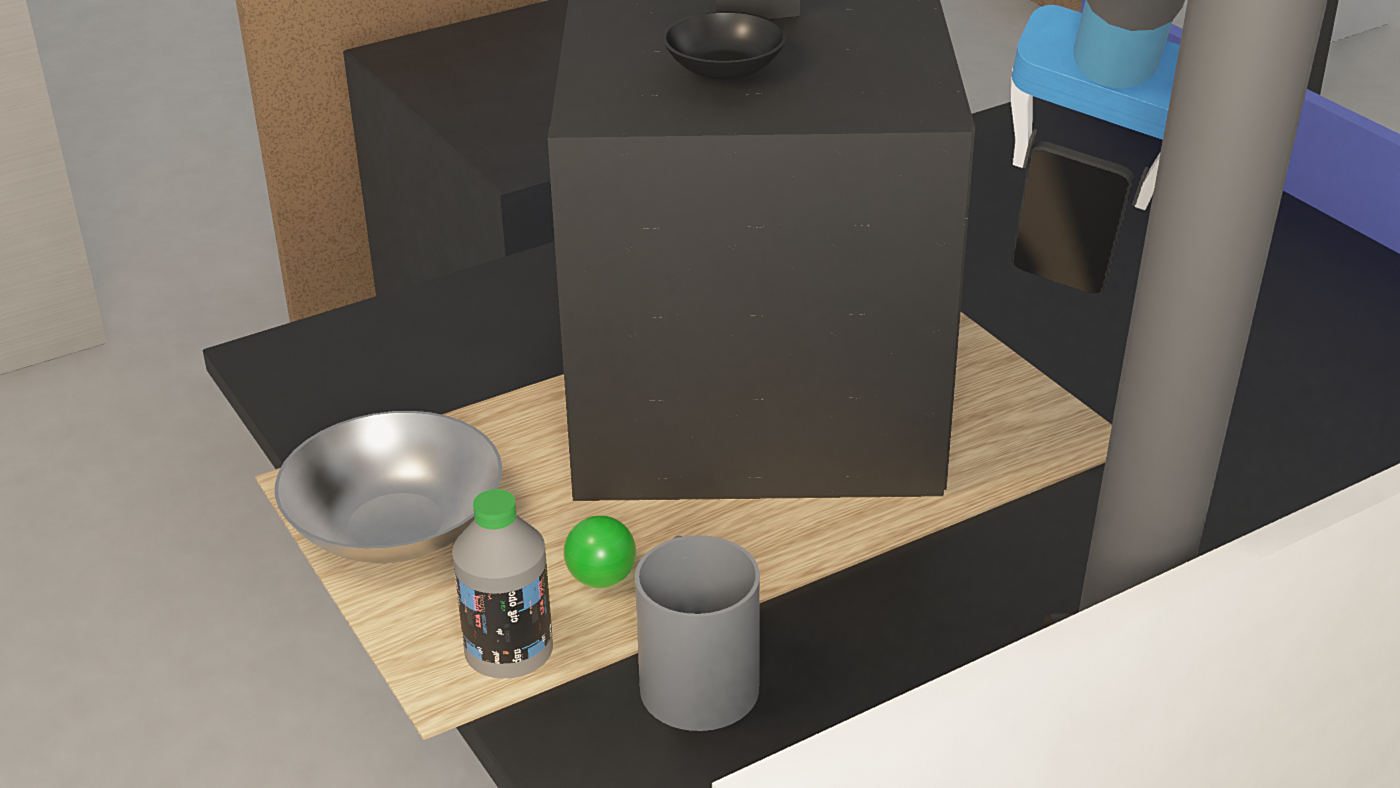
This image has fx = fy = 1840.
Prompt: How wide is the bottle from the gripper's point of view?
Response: 0.07 m wide.

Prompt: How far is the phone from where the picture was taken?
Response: That's 1.35 m.

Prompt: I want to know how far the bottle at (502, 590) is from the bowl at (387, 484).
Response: ~0.27 m

